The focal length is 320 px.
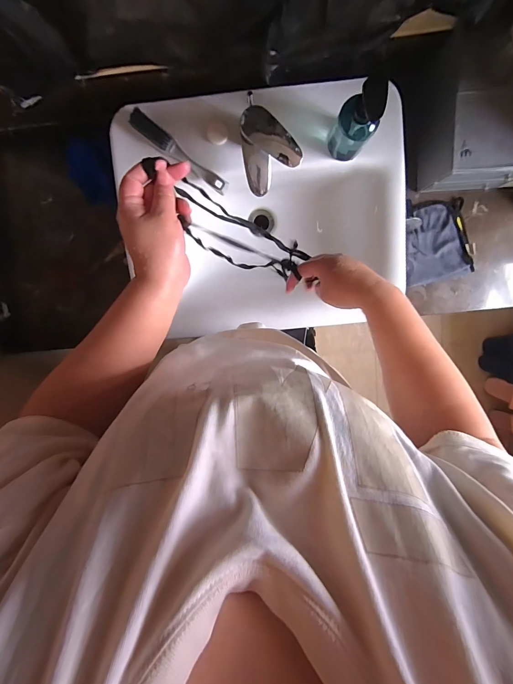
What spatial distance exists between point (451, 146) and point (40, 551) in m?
0.766

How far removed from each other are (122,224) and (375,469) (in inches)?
12.85

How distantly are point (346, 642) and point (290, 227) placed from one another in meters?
0.705

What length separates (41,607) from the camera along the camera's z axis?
0.503ft

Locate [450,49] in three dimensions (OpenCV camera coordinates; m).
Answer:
(0.338, -0.509, 0.555)

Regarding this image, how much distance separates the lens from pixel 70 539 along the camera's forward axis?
17.9 cm

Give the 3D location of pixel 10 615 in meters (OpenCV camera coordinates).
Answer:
(-0.116, 0.129, 0.150)

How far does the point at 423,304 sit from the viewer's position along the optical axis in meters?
0.742

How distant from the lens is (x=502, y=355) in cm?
140.4

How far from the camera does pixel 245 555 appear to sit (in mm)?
165

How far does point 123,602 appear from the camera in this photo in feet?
0.510

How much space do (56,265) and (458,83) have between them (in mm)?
878

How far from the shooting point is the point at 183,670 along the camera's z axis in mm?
145

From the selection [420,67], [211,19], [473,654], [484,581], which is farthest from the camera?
[420,67]

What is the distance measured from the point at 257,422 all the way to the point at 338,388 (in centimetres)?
8.0

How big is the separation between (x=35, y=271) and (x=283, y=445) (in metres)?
0.802

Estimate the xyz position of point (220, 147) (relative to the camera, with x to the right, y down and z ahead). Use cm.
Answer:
(-6.7, -36.5, 59.8)

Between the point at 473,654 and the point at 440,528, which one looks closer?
the point at 473,654

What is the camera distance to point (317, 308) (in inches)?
24.29

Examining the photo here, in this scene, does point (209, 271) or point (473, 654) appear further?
point (209, 271)

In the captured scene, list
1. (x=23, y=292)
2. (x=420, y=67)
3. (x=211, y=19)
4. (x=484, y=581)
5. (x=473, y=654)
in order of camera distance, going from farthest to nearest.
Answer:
(x=23, y=292) > (x=420, y=67) > (x=211, y=19) > (x=484, y=581) > (x=473, y=654)

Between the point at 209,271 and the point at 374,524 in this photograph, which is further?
the point at 209,271

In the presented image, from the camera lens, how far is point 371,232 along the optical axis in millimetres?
655
